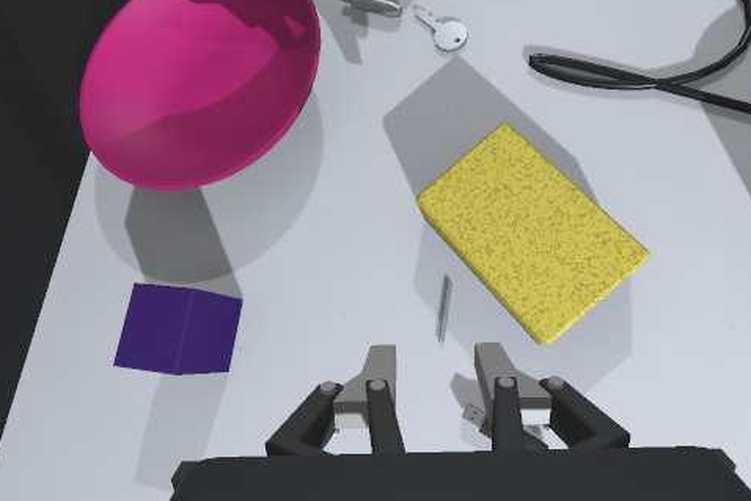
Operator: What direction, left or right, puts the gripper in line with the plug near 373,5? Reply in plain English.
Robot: I'm going with left.
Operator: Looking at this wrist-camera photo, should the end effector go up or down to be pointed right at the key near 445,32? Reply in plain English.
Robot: In the picture, up.
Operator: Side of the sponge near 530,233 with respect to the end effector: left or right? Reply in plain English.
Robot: Right, that's it.
